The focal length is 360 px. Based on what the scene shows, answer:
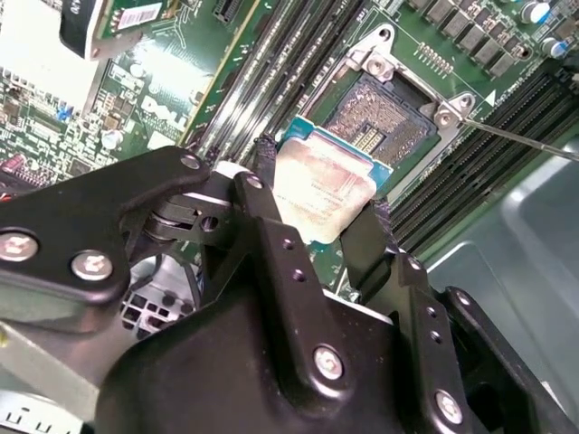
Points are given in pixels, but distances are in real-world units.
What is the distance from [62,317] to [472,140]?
0.201m

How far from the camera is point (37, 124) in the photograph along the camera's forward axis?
8.04 inches

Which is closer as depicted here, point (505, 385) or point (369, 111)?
point (505, 385)

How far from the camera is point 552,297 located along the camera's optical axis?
164 millimetres

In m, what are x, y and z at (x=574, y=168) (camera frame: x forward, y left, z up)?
(0.189, -0.153, 0.025)

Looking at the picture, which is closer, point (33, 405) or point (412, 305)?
point (412, 305)

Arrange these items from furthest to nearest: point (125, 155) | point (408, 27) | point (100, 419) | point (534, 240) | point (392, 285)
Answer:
point (125, 155) → point (534, 240) → point (408, 27) → point (392, 285) → point (100, 419)

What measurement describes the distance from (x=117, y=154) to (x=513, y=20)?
21.8cm

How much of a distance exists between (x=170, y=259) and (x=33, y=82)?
14.4 cm

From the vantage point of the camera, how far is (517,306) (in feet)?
0.577

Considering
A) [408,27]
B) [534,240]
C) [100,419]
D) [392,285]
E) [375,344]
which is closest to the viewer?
[100,419]

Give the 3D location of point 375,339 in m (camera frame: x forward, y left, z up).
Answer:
(0.083, -0.020, -0.029)

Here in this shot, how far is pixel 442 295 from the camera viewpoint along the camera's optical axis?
114 millimetres

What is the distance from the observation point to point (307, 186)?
145mm

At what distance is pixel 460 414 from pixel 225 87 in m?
0.159

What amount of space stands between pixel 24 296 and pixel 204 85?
156 millimetres

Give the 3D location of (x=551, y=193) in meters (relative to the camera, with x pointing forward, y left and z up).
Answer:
(0.194, -0.144, 0.012)

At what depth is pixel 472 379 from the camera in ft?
0.313

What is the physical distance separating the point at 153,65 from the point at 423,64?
136 millimetres

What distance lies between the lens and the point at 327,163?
138mm

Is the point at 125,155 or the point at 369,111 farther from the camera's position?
the point at 125,155

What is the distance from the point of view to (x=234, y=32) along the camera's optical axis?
0.564ft

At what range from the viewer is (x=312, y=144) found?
5.35 inches
